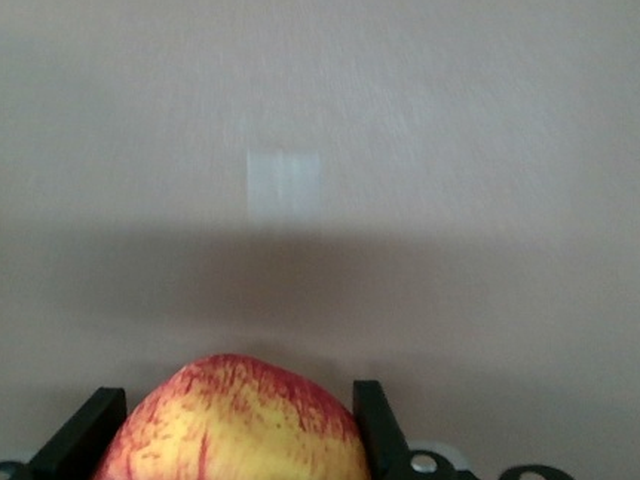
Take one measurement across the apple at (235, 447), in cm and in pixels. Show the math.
Physical size ≈ 5.5 cm
Opposite edges: (110, 447), (361, 447)
Apparent size = 361 - 110 = 251 px
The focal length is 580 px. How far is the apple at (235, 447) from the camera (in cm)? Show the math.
Distance from the camera = focal length × physical size / apparent size = 580 × 5.5 / 251 = 12.7 cm
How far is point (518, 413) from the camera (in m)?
0.187
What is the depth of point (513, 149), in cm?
18.4
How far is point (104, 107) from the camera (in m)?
0.191
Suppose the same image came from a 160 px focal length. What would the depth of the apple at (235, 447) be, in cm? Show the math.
Distance from the camera = focal length × physical size / apparent size = 160 × 5.5 / 251 = 3.5 cm
